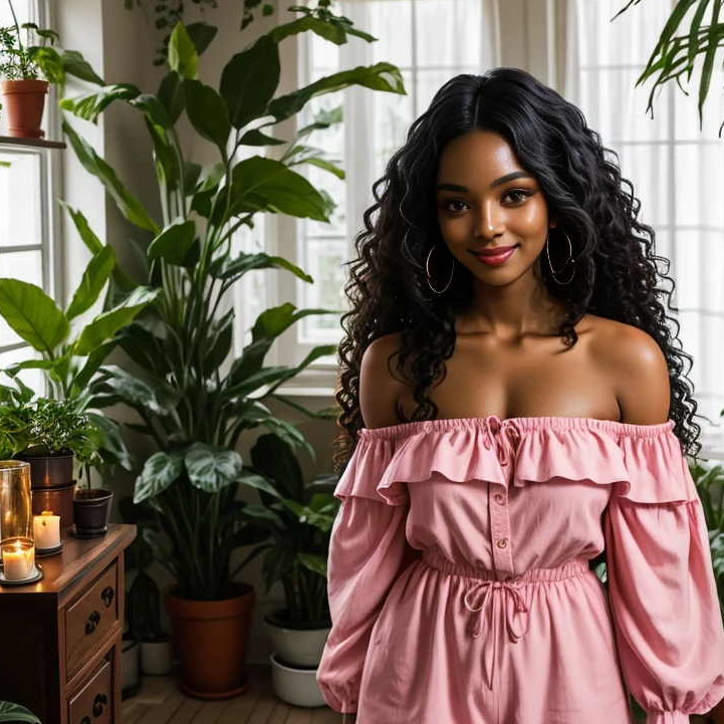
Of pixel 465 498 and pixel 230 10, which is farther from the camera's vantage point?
pixel 230 10

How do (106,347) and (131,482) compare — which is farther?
(131,482)

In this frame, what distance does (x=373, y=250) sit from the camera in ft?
5.14

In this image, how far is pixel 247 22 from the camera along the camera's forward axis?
372 centimetres

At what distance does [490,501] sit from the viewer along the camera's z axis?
4.49 ft

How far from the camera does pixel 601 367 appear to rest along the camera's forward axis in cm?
142

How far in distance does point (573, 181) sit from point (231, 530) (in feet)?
8.62

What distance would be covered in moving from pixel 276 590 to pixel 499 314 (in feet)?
9.62

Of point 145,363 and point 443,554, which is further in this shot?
point 145,363

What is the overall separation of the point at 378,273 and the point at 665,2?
2.72m

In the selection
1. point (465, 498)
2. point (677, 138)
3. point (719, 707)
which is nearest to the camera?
point (465, 498)

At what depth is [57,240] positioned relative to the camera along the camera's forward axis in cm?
380

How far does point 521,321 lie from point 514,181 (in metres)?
0.20

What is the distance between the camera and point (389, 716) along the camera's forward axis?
4.58 ft

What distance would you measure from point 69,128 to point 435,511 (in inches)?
93.2

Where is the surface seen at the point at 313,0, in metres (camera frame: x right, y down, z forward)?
(-0.17, -1.29, 4.01)

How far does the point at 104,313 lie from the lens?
3224 millimetres

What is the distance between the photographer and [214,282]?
11.7ft

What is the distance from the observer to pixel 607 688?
1396mm

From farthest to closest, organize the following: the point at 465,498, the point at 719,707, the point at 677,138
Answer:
the point at 677,138 > the point at 719,707 > the point at 465,498

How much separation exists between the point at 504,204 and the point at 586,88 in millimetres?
2711

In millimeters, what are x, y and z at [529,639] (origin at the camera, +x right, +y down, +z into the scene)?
(201, 331, 1361)

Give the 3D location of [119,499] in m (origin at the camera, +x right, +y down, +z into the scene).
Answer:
(-0.82, 0.46, 3.90)
